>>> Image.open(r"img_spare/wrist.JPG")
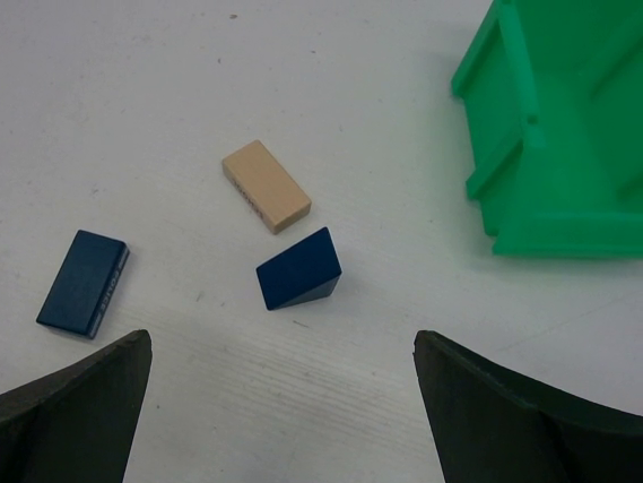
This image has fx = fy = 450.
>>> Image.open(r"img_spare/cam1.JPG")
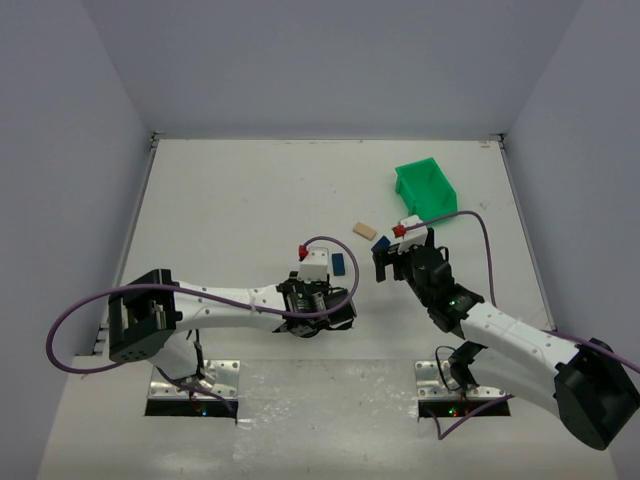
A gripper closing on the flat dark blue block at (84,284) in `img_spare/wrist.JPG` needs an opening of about 3 centimeters.
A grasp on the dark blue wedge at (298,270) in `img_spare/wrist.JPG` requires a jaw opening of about 3 centimeters.
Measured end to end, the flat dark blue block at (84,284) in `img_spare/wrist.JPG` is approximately 6 centimeters.
